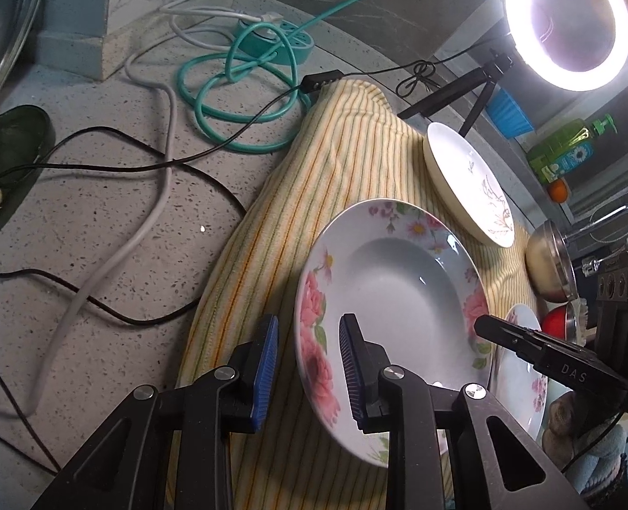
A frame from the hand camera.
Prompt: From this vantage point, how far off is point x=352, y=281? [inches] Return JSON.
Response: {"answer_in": 6.8}

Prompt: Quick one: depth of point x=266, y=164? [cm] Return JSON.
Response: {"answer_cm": 22.2}

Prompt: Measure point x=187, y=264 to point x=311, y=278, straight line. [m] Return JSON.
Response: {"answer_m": 0.087}

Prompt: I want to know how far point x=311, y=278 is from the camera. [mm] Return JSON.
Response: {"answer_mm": 136}

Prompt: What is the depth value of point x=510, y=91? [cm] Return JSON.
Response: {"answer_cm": 42.1}

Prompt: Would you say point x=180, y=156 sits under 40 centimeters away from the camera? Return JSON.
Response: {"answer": true}

